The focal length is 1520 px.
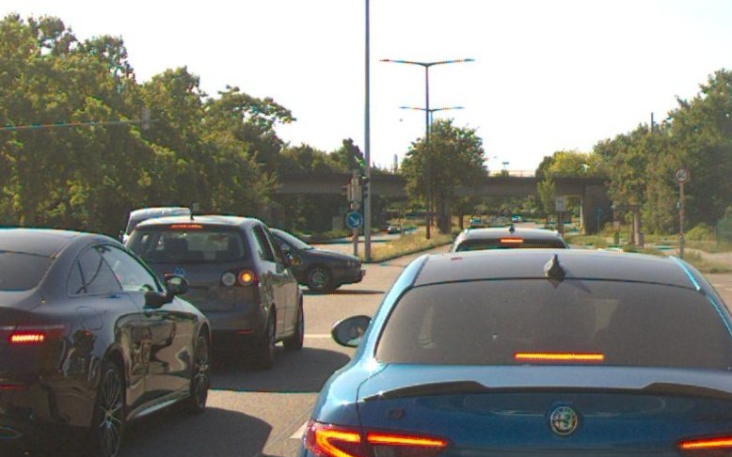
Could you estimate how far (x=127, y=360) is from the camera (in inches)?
399

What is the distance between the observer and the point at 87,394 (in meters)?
9.37

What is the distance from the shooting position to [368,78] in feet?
203

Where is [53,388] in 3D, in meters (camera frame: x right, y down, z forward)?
(-1.77, 0.88, 8.99)

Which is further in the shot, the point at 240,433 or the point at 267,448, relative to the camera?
the point at 240,433

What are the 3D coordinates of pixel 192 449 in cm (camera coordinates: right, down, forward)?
(-117, 144, 1062)

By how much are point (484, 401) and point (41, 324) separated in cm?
497

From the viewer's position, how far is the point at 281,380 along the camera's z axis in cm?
1531

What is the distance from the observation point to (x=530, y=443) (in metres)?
4.33

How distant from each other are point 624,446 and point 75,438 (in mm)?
5459

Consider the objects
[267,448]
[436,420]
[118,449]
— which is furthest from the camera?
[267,448]

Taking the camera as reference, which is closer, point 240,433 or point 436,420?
point 436,420

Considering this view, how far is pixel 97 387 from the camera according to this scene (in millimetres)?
9435

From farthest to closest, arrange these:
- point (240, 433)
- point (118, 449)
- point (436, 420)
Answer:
point (240, 433) > point (118, 449) > point (436, 420)

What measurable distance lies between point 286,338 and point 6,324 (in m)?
8.71

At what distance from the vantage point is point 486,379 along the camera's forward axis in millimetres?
4760

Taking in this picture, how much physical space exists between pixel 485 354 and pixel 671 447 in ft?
2.06

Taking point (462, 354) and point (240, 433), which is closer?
point (462, 354)

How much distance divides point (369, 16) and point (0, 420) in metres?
54.1

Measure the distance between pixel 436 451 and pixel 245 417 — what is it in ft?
25.7

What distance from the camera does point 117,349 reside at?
33.4 ft

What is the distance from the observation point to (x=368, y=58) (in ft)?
203

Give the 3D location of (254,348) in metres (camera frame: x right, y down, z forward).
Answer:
(-1.15, 1.19, 16.19)
